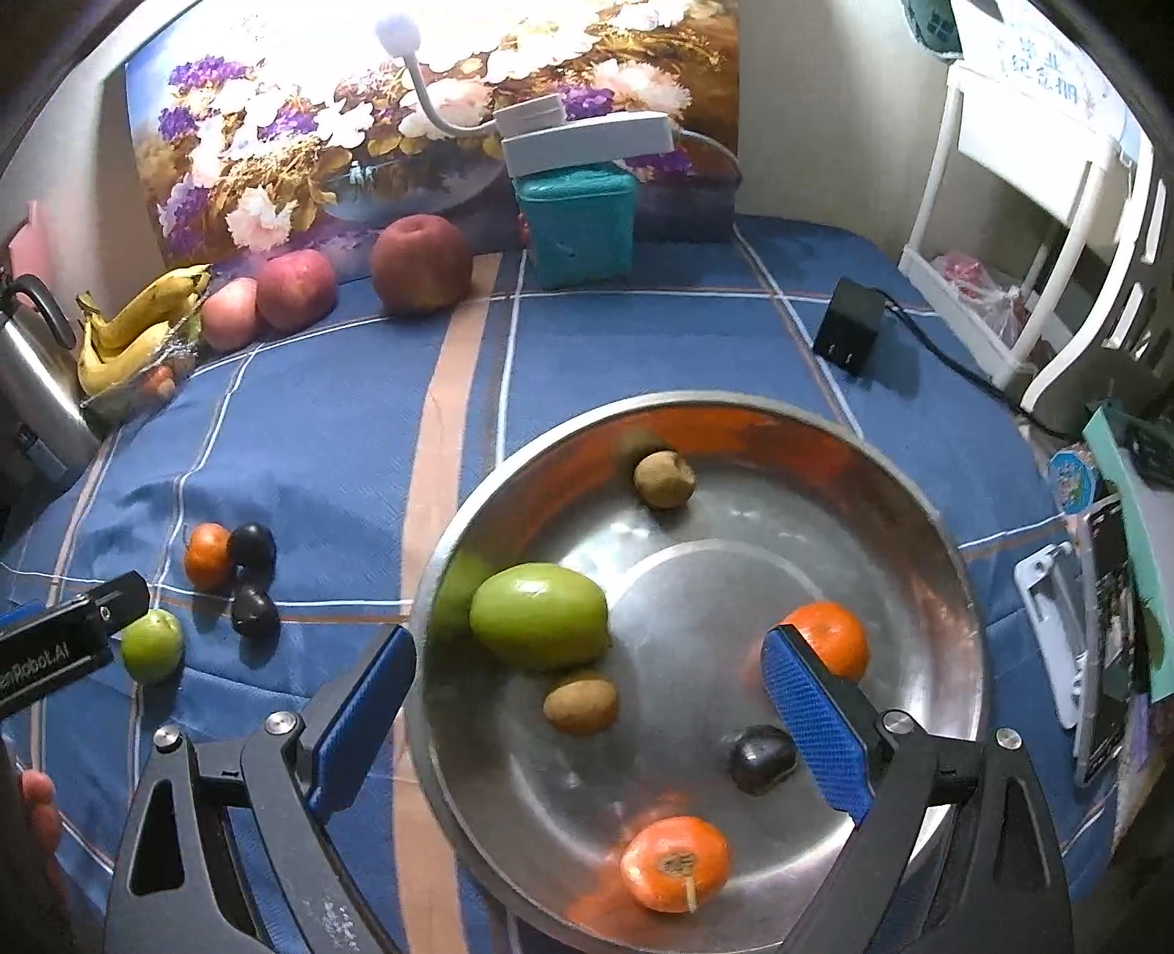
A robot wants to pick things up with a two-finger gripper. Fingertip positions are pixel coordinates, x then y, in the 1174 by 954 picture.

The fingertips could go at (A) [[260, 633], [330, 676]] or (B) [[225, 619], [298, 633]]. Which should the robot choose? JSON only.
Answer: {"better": "B", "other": "finger_hits_object"}

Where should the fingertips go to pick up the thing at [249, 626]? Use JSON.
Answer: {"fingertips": [[240, 657], [277, 573]]}

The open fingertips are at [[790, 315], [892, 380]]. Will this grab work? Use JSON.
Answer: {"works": true}

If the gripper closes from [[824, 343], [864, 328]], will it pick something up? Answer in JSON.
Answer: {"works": false, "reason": "too_narrow"}

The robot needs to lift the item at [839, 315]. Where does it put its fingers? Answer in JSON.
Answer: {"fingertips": [[809, 315], [882, 352]]}

